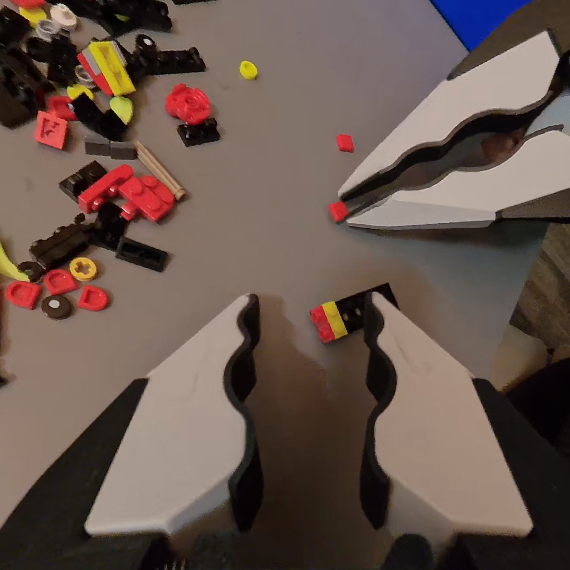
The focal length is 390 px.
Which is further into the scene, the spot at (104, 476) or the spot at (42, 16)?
That would be the spot at (42, 16).

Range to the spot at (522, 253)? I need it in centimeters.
Roughly 25.7 centimeters from the viewpoint.

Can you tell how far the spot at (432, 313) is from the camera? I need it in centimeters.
20.4 centimeters, roughly.

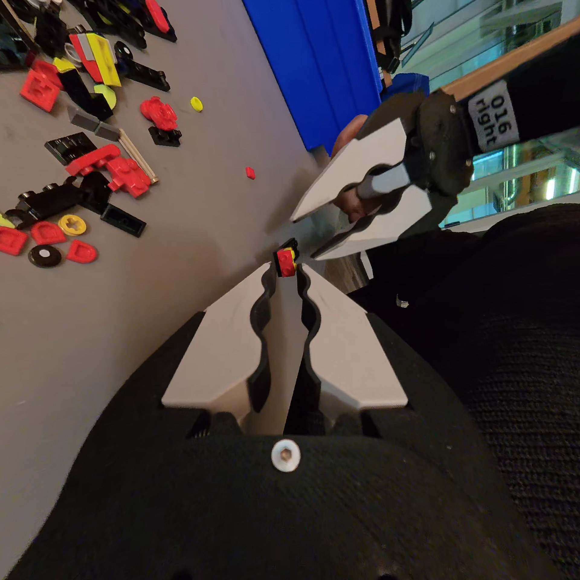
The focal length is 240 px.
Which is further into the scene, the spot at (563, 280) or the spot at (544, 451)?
That would be the spot at (563, 280).

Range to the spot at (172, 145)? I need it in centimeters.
Roughly 14.1 centimeters from the viewpoint.

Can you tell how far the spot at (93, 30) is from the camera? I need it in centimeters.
11.5 centimeters, roughly.

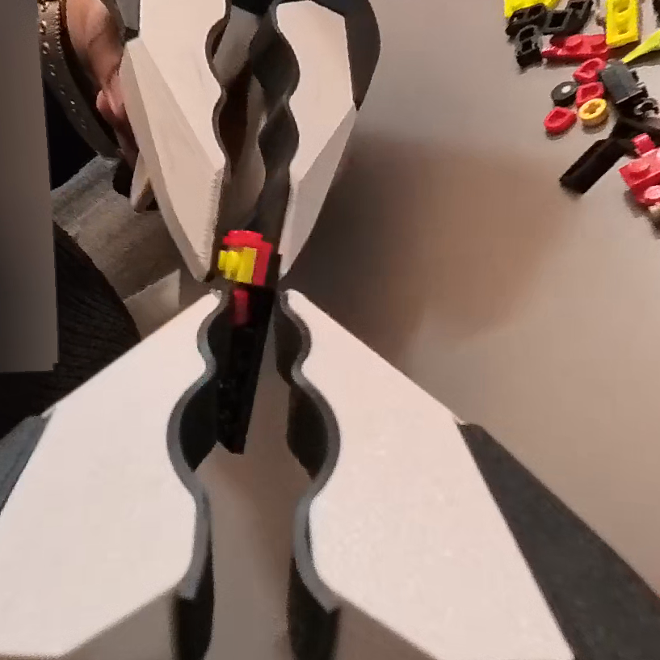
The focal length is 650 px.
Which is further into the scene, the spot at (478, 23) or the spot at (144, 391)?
That would be the spot at (478, 23).

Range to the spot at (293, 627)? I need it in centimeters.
Roughly 7.7 centimeters from the viewpoint.

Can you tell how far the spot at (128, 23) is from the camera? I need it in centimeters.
16.2 centimeters, roughly.

